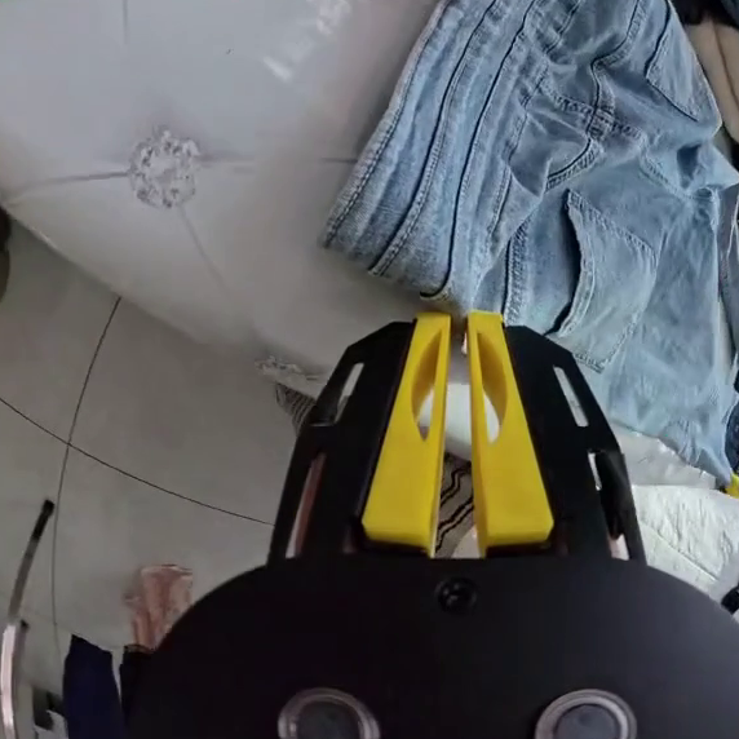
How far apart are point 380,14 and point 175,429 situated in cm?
100.1

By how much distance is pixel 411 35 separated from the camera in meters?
0.150

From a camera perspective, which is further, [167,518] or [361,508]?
[167,518]

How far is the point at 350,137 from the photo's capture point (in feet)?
0.506

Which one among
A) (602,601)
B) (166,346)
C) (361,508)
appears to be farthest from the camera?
(166,346)

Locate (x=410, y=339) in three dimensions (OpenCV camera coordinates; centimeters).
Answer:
(1.2, -0.9, 10.7)

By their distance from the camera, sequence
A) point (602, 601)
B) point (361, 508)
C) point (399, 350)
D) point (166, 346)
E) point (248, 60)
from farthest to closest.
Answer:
point (166, 346), point (248, 60), point (399, 350), point (361, 508), point (602, 601)

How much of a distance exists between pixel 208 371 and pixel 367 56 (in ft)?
2.971

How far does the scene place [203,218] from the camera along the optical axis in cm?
14.3

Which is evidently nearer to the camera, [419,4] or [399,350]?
[399,350]

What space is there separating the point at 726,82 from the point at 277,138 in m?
0.706

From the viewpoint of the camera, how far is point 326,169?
0.508 feet

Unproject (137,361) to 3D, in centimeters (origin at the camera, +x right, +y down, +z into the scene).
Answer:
(-60.0, -0.1, 85.8)

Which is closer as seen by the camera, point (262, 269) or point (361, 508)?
point (361, 508)

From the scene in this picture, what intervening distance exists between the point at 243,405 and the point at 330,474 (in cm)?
96.7

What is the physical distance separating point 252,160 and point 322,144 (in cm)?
3.4

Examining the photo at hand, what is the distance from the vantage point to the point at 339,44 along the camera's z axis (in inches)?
5.47

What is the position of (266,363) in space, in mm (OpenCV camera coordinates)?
(-53, -2, 188)

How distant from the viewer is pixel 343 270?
0.173 metres

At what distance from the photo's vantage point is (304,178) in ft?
0.500

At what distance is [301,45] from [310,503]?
7.52 inches

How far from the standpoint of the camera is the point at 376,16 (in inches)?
5.50

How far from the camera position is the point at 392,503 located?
0.071m
